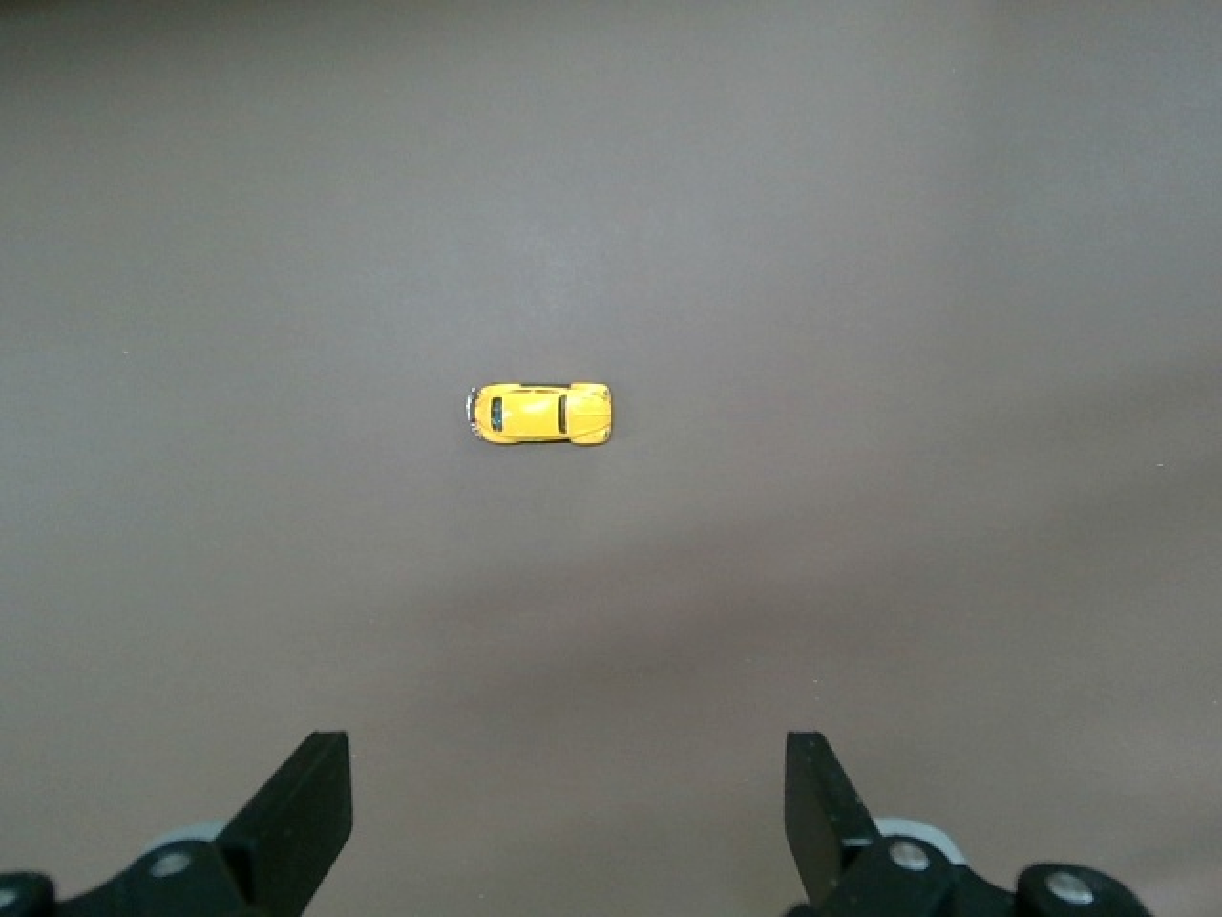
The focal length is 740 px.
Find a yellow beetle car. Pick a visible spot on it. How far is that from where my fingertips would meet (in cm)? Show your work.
Where the fingertips would meet: at (570, 746), depth ≈ 16.4 cm
Yellow beetle car: at (506, 411), depth ≈ 56.7 cm
Forward = object depth − fingertip depth = 56.7 − 16.4 = 40.3 cm
Right of the fingertips ≈ -7.4 cm
Down from the fingertips ≈ -10.4 cm
Distance = √(forward² + right² + down²) = √(40.3² + (-7.4)² + (-10.4)²) = 42.3 cm
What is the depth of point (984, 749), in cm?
63.9
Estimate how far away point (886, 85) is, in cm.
56.5
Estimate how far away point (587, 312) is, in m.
0.58
